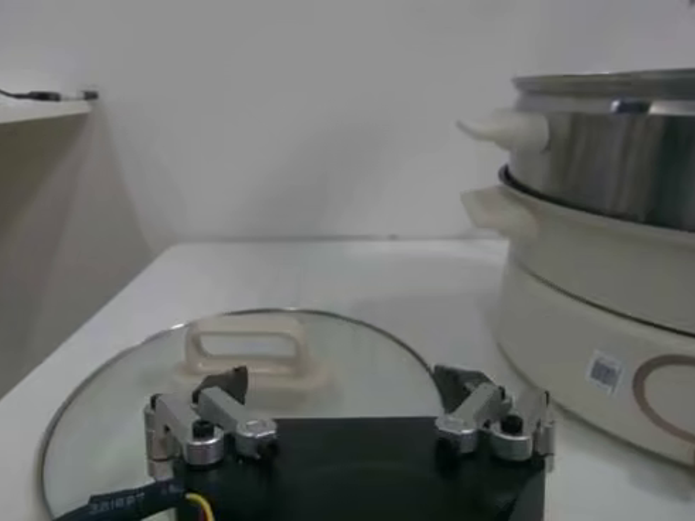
Checking: how far is the point at (422, 111) from the point at (481, 169), in m?
Answer:
0.114
Could you estimate how far the point at (92, 265) is from the camera, in m?
Answer:
0.719
which one closer to camera, the point at (588, 283) or the point at (81, 71)?
Answer:
point at (588, 283)
For the point at (96, 320) and the point at (422, 111), whose distance to the camera is larger?
Answer:
point at (422, 111)
i need the depth for the point at (481, 169)
In m, please.
Answer:
0.648
What distance separates the point at (295, 262) from the camera, in m?
Answer:
0.610
